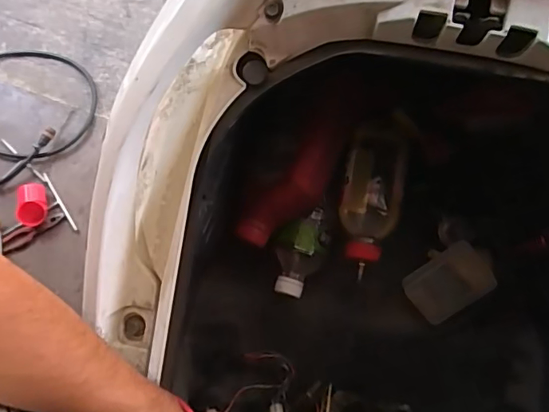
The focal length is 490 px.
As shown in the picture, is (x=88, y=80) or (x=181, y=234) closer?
(x=181, y=234)

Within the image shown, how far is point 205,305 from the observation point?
600mm

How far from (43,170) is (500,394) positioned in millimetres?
1316

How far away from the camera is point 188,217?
441 millimetres

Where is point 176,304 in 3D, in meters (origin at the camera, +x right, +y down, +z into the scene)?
(-0.089, 0.090, 0.453)

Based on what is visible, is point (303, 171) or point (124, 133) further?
point (303, 171)

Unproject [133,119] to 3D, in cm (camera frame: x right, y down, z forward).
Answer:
(-11.3, -7.0, 39.4)

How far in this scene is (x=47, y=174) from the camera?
4.704 feet

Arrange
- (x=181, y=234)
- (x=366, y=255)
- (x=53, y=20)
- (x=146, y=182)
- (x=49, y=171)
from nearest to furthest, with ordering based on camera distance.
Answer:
(x=181, y=234)
(x=146, y=182)
(x=366, y=255)
(x=49, y=171)
(x=53, y=20)

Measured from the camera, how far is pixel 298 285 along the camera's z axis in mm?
572

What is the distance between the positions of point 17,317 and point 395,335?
0.449 meters

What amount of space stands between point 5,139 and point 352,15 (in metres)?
1.396

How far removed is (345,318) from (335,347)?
40mm

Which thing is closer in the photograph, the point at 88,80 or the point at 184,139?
the point at 184,139

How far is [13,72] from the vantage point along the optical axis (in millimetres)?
1552

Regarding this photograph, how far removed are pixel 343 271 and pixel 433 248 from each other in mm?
115

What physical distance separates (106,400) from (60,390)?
3.4 centimetres

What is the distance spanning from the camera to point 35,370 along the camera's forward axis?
1.085 feet

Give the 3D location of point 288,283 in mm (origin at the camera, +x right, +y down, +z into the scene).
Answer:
(17, 90, 571)

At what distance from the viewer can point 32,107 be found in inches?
59.29

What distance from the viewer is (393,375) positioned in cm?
62.5

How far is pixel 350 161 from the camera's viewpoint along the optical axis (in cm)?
58.5

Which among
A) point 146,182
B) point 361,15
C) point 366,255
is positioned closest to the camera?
point 361,15
